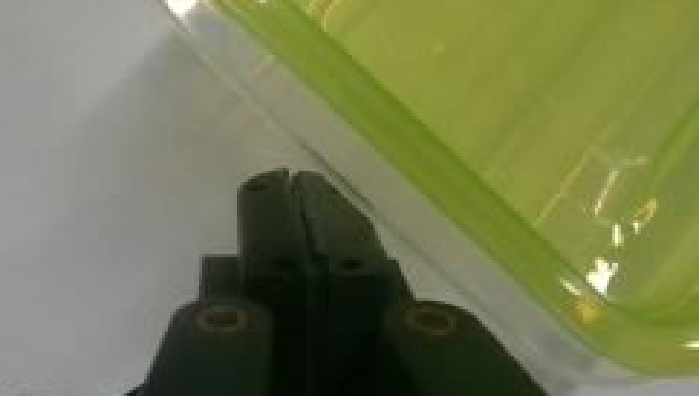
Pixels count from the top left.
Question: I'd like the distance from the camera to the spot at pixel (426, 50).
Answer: About 15.8 centimeters.

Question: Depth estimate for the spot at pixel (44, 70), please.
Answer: Roughly 11.7 centimeters from the viewpoint.

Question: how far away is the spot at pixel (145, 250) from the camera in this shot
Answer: Close to 11.7 centimeters.

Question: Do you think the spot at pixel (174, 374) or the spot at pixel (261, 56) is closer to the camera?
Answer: Going with the spot at pixel (174, 374).

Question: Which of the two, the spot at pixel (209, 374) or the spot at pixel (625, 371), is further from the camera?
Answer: My answer is the spot at pixel (625, 371).

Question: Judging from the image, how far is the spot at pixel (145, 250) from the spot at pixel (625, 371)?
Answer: I get 11.8 centimeters.

